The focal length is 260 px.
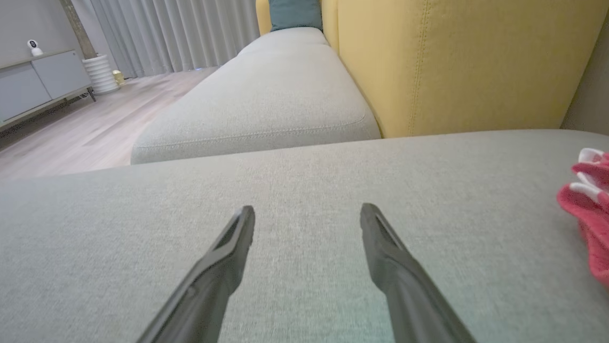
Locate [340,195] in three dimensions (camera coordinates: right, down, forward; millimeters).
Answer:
(34, 23, 248)

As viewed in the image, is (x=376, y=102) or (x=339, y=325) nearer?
(x=339, y=325)

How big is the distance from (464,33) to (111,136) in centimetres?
193.1

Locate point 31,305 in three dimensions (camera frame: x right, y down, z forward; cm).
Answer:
(-20.5, 9.9, 17.9)

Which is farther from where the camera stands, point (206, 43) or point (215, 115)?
point (206, 43)

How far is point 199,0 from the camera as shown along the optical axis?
3178mm

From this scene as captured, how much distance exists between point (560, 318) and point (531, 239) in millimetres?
62

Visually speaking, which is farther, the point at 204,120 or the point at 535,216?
the point at 204,120

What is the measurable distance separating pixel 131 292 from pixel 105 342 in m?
0.035

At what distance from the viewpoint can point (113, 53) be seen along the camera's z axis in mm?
3394

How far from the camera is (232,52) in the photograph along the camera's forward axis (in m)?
3.454

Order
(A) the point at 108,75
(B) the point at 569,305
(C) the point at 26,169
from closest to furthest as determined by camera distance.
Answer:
(B) the point at 569,305
(C) the point at 26,169
(A) the point at 108,75

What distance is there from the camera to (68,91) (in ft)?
7.749

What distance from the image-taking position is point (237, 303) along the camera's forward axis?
16.3 cm

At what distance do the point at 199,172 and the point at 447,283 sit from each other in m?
0.289

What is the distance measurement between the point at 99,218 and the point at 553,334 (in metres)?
0.373

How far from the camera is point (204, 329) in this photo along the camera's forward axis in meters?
0.061

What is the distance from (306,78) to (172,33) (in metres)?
3.385

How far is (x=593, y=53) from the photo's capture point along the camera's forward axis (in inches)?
16.13

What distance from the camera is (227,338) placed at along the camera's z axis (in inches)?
5.69

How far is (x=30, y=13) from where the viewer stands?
7.720 ft

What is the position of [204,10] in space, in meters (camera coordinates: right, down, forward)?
(-1.187, -1.910, 3.231)

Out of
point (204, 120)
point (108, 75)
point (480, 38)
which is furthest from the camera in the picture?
point (108, 75)
